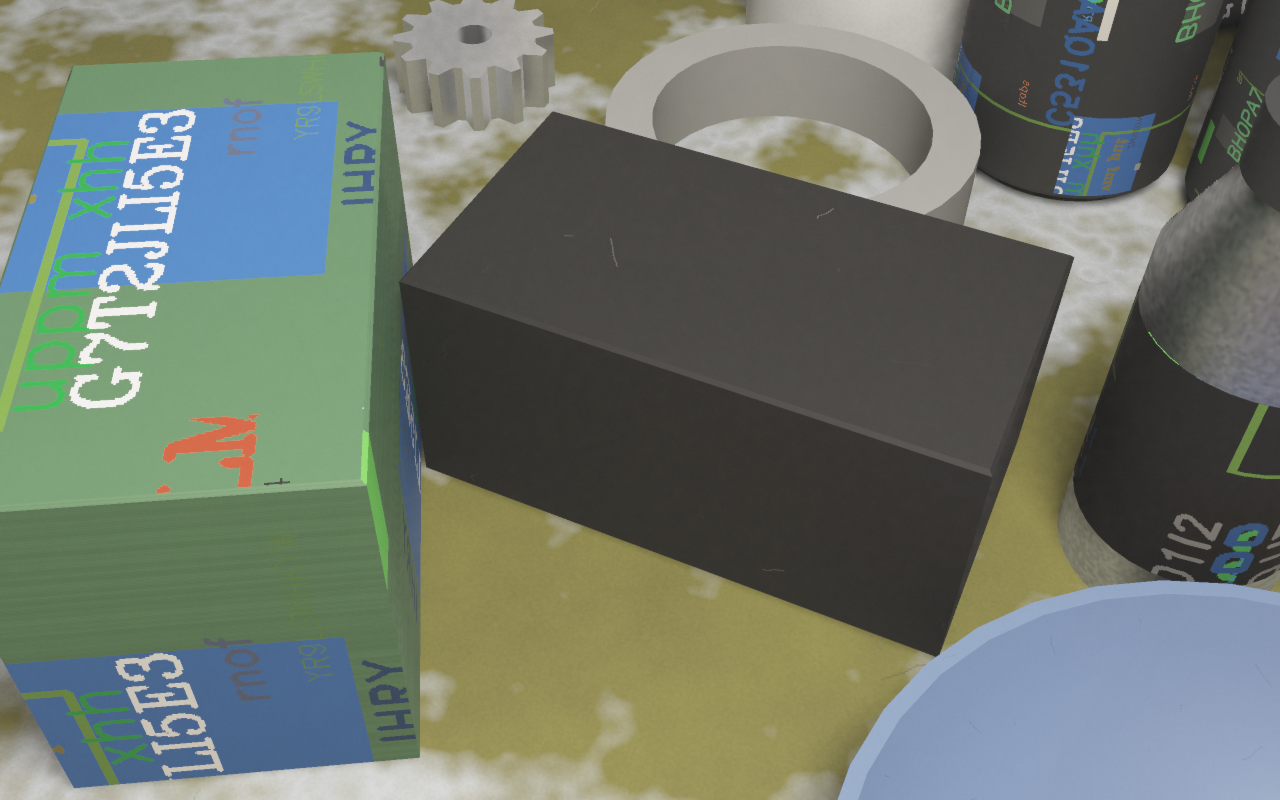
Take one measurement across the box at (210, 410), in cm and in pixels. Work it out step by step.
Actual size ≈ 14.3 cm
Edge pixels: (210, 60), (210, 775)
Size in pixels = 775 − 60 = 715 px
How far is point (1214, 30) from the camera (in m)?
0.359
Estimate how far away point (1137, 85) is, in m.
0.357
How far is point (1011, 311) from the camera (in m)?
0.269
